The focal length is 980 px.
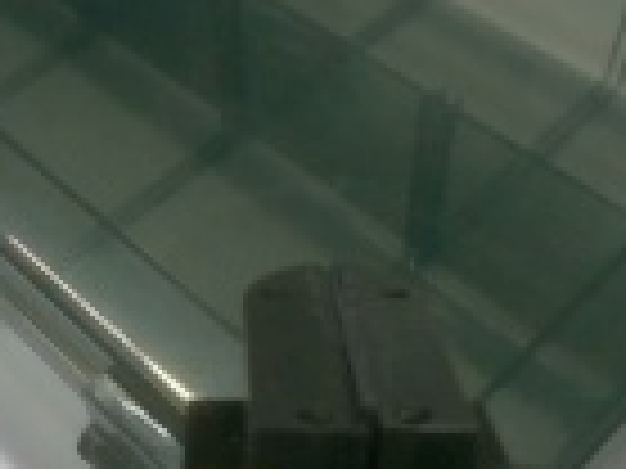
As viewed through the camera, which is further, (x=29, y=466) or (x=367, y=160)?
(x=367, y=160)

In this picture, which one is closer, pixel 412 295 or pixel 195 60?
pixel 412 295

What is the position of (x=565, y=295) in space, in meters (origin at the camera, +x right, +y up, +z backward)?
(0.045, -0.011, -0.182)

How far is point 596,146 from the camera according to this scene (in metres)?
0.206

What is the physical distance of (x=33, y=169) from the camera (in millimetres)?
201

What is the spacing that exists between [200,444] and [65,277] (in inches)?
4.18

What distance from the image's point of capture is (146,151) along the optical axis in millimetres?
204

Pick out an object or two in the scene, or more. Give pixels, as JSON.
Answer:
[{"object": "box", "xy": [344, 38]}]

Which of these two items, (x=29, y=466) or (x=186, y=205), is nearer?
(x=29, y=466)

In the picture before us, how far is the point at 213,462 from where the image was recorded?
84mm

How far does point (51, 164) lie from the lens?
20.2cm

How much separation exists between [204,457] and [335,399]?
0.013m

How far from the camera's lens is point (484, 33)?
8.93 inches

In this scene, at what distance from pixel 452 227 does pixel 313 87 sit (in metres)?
0.037

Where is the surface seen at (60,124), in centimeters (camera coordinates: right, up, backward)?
(-5.5, 2.4, -20.9)

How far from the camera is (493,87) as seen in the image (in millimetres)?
217

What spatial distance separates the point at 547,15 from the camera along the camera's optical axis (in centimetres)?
22.0

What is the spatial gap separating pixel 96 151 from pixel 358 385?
133 mm
